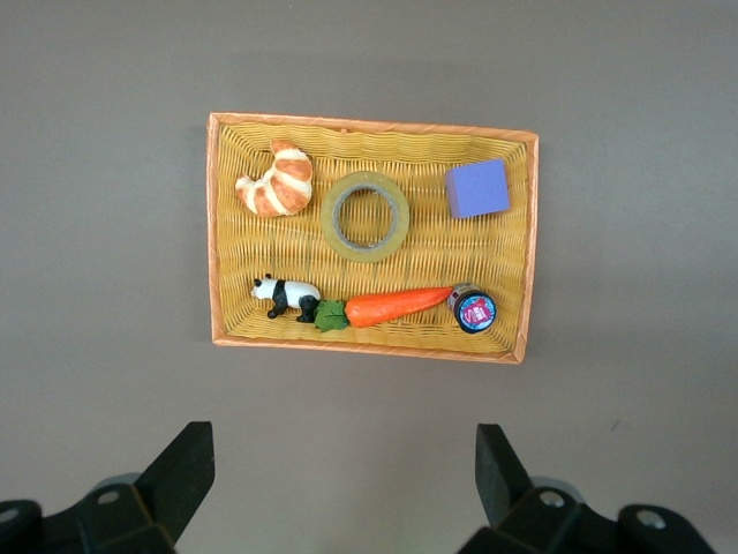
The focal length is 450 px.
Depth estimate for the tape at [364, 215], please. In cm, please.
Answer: 60.2 cm
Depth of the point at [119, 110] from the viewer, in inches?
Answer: 23.2 in
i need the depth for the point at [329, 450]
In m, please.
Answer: 0.646 m
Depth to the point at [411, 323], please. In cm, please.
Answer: 60.6 cm
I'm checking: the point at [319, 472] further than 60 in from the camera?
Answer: No
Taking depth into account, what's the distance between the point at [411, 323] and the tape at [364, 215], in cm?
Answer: 15.9 cm
